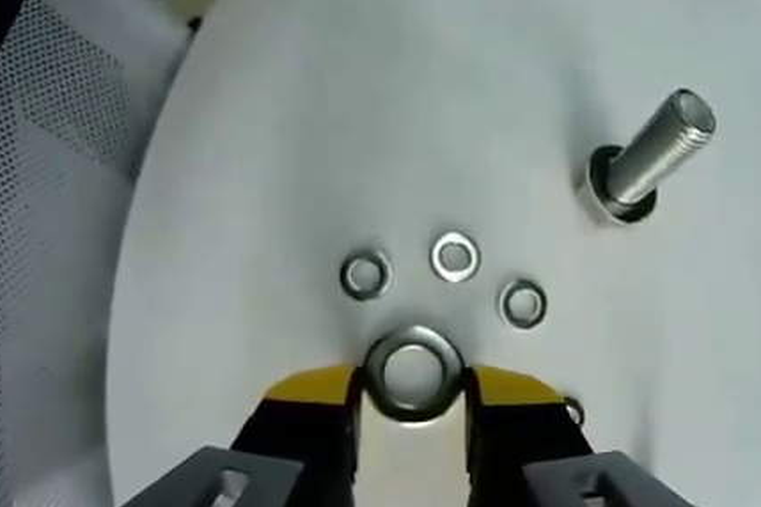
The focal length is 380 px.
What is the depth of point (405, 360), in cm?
12.6
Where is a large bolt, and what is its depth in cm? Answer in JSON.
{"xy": [623, 174], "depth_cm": 12.3}
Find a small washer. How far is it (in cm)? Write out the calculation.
Position in the image: (453, 240)
Edges: (455, 233), (455, 282)
Span in the image = 282 - 233 = 49 px
Real span ≈ 1.9 cm
Distance from the camera = focal length * real span / span in the image = 380 * 1.9 / 49 = 14.7 cm
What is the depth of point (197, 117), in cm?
17.2
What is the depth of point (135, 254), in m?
0.144
